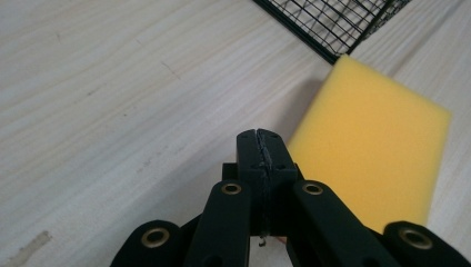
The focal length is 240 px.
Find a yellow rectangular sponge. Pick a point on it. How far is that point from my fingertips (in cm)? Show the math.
Where the fingertips would meet: at (256, 149), depth ≈ 11.4 cm
Yellow rectangular sponge: at (367, 141), depth ≈ 12.5 cm
Ahead = object depth - fingertip depth = 12.5 - 11.4 = 1.1 cm
Right of the fingertips ≈ 5.9 cm
Down from the fingertips ≈ -0.3 cm
Total distance = √(ahead² + right² + down²) = √(1.1² + 5.9² + (-0.3)²) = 6.0 cm
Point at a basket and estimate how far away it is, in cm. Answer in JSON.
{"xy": [331, 23], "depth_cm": 19.5}
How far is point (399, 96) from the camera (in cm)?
13.8
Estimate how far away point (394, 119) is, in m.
0.13
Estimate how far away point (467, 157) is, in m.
0.16
